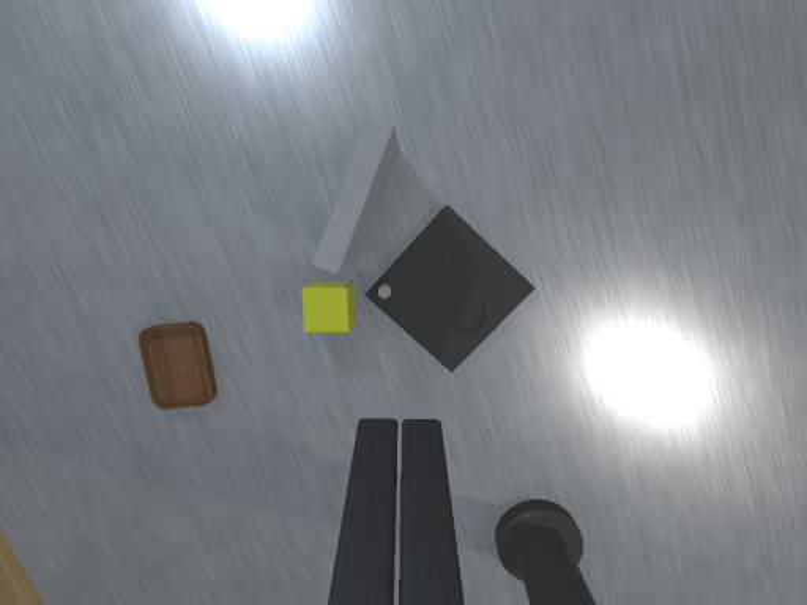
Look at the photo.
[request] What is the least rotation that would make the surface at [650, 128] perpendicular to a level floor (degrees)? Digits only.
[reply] 90
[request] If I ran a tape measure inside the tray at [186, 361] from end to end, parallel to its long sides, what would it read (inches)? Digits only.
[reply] 3
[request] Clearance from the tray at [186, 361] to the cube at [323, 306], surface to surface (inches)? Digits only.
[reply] 4
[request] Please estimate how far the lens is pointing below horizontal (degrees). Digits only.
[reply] 79
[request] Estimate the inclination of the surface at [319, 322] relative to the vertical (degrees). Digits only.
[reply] 90
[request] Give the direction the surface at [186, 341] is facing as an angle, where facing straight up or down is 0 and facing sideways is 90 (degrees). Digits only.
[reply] 0
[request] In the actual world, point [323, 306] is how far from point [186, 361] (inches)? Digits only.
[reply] 7
